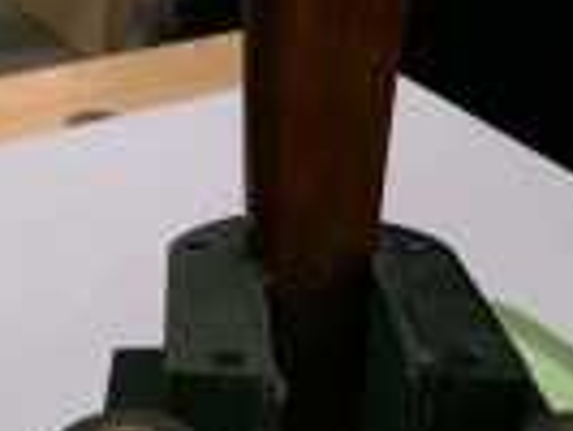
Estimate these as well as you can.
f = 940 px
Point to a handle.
(333, 96)
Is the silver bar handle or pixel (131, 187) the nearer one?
I can't see the silver bar handle here.
